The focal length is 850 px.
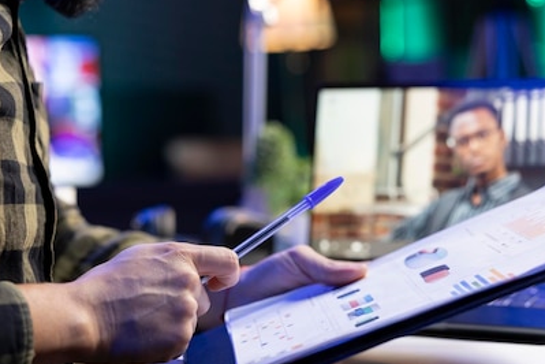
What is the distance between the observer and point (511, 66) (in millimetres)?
2762

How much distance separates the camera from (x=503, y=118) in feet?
3.23

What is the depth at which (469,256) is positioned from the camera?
2.32 feet

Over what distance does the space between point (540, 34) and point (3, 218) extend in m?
2.97

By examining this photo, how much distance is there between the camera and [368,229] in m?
1.04

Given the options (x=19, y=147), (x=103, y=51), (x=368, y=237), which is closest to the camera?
(x=19, y=147)

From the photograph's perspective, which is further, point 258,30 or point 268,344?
point 258,30

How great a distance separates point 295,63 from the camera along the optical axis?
181 inches

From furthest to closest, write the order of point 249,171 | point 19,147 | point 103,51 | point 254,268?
point 103,51 → point 249,171 → point 254,268 → point 19,147

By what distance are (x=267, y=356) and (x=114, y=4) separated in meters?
4.38

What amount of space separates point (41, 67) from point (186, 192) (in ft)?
3.37

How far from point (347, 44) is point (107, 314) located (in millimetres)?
3759

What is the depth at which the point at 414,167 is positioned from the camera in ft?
3.36

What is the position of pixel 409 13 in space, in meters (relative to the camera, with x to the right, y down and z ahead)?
(0.64, -0.79, 3.96)

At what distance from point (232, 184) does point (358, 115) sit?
3189mm

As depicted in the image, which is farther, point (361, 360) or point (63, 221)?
point (63, 221)

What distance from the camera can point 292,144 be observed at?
178 centimetres

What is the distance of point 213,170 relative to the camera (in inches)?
180

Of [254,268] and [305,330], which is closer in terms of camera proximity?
[305,330]

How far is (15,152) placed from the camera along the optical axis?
0.68m

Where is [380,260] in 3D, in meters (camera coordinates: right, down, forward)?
(0.11, 0.08, 0.86)

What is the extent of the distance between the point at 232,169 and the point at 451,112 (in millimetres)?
3624

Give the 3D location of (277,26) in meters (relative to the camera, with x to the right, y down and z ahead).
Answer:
(0.02, -0.55, 2.96)
